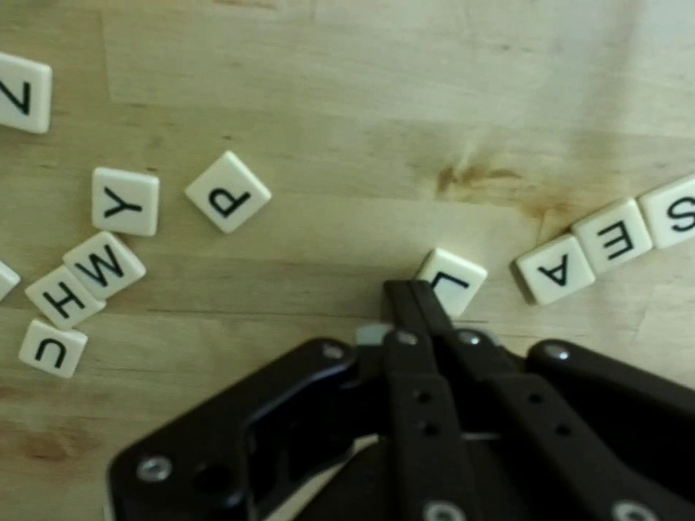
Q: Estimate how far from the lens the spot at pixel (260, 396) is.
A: Roughly 10.3 cm from the viewpoint.
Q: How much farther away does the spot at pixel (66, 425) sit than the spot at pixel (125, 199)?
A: The spot at pixel (66, 425) is 4.1 cm farther back.
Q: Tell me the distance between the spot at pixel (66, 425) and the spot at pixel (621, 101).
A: Around 21.5 cm.
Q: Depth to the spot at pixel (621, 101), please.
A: Maybe 15.4 cm.
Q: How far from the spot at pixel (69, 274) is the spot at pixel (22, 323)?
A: 3.1 cm
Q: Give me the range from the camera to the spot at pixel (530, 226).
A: Its depth is about 16.9 cm.
